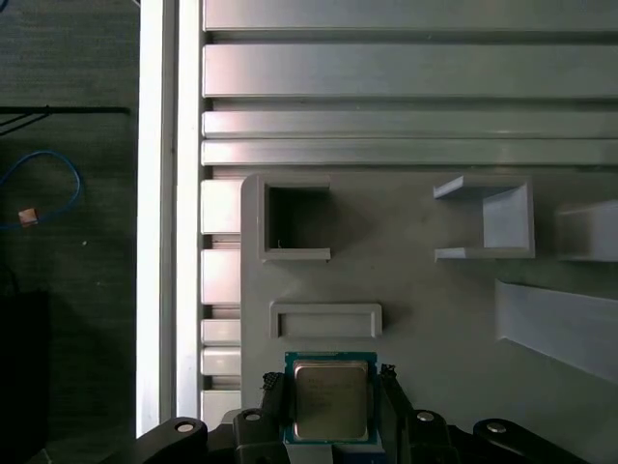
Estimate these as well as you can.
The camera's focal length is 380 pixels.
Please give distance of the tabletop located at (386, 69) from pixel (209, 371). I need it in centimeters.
around 20.2 cm
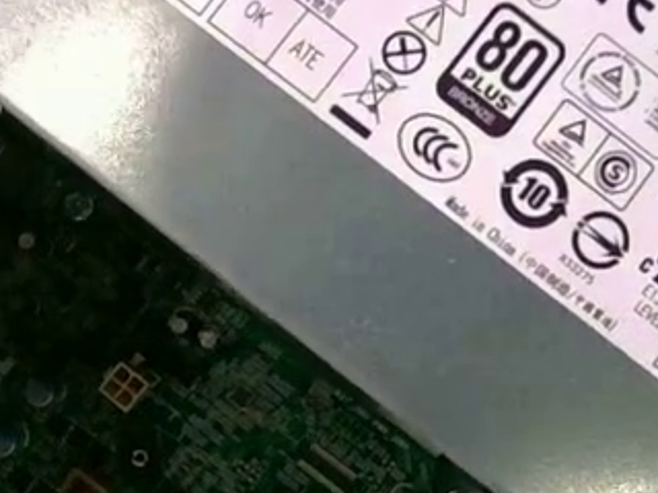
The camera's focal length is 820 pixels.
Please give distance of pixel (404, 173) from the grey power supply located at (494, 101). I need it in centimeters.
around 1.2 cm
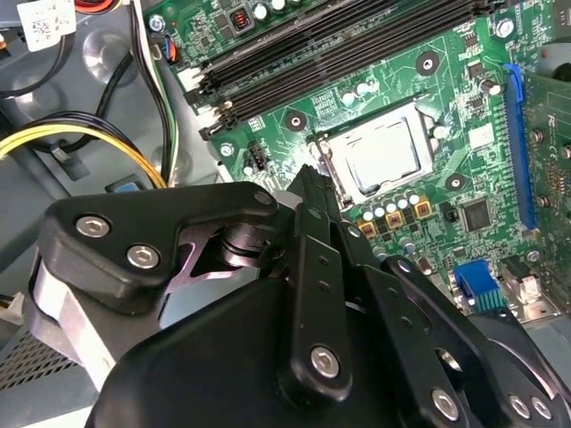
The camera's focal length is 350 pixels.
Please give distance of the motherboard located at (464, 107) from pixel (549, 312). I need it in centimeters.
around 14.3 cm
